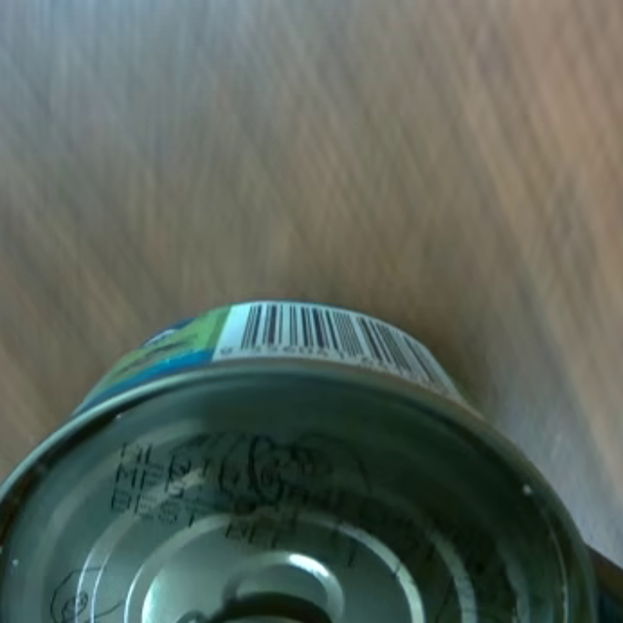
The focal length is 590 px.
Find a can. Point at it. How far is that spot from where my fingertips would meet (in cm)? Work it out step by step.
Where the fingertips would meet: at (277, 536), depth ~ 9.5 cm
Can: at (274, 497), depth ~ 6.7 cm
Forward = object depth - fingertip depth = 6.7 - 9.5 = -2.8 cm
Right of the fingertips ~ 0.0 cm
Down from the fingertips ~ -1.5 cm
Distance = sqrt(forward**2 + right**2 + down**2) = sqrt((-2.8)**2 + 0.0**2 + (-1.5)**2) = 3.2 cm
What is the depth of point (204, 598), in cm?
6.9
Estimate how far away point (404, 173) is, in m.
0.088
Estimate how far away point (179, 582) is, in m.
0.069
